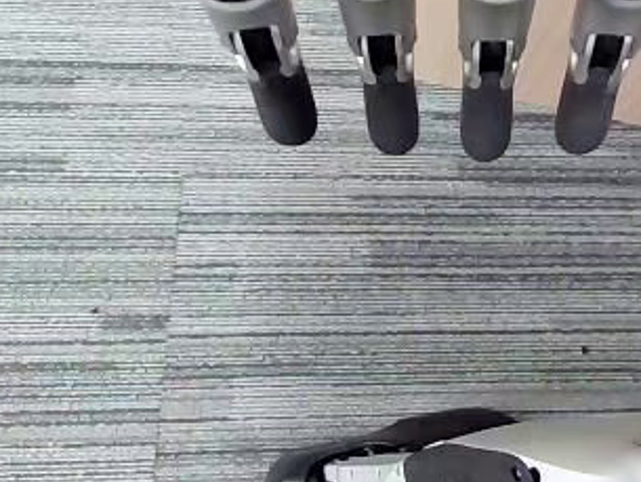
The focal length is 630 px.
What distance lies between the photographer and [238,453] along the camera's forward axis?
50.0cm

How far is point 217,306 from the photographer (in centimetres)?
53.4

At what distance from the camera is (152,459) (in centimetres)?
50.7

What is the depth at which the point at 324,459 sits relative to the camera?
0.451m

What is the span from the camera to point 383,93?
16.8cm

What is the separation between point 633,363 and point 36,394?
1.506ft

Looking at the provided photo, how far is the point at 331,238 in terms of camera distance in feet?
1.766

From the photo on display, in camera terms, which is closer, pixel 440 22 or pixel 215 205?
pixel 440 22

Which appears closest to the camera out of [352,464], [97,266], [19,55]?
[352,464]

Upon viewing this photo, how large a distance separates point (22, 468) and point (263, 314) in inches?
7.76

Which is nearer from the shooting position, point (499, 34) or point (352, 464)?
point (499, 34)

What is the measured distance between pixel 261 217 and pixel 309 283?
69 millimetres

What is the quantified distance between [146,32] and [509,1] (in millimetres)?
533

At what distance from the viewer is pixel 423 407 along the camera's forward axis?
49.0cm

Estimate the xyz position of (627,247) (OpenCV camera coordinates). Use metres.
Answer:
(0.260, 0.004, 0.503)

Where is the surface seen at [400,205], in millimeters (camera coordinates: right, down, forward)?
(68, -31, 540)

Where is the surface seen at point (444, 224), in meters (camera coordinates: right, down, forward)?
(0.104, -0.015, 0.530)

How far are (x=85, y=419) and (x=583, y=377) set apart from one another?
0.380 m

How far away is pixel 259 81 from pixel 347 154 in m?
0.398

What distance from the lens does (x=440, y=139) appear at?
553 millimetres

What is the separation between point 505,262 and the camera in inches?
20.22

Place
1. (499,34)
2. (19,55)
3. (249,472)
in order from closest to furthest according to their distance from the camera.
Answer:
1. (499,34)
2. (249,472)
3. (19,55)

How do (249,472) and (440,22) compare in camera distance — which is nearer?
(440,22)
